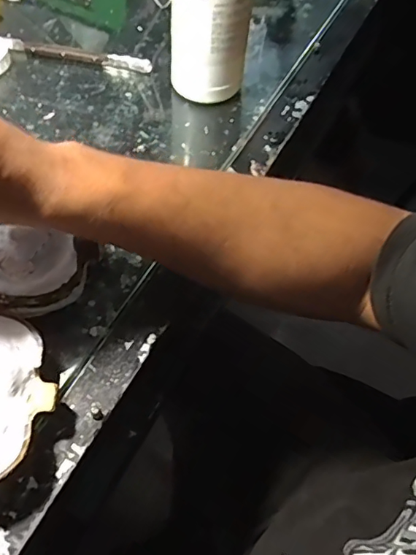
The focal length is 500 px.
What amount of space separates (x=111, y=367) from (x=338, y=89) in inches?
41.53

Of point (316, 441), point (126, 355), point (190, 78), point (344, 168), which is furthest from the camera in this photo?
point (344, 168)

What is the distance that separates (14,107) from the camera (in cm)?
45.9

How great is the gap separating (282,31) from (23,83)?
0.913ft

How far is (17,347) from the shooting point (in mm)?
302

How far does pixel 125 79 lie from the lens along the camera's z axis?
486mm

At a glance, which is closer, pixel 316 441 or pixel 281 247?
pixel 281 247

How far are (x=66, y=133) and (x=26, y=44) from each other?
132 mm

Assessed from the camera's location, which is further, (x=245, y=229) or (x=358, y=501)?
(x=358, y=501)

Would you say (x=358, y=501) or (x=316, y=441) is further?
(x=316, y=441)

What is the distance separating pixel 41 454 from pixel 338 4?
557mm

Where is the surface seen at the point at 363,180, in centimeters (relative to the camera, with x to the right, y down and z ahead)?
(46.5, -29.7, 155.2)

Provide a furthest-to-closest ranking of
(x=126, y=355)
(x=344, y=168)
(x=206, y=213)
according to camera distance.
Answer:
(x=344, y=168)
(x=126, y=355)
(x=206, y=213)

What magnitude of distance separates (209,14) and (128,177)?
193mm

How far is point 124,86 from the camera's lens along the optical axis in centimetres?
48.1

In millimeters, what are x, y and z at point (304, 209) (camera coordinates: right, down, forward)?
(61, -44, 324)

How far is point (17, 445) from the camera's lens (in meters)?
0.28

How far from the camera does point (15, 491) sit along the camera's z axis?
29.2 centimetres

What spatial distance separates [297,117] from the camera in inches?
18.57

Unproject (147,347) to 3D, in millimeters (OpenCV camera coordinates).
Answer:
(-42, 48, 344)

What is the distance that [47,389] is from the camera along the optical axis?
0.980 feet

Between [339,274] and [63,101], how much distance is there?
0.31m

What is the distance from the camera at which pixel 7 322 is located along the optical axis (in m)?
0.31
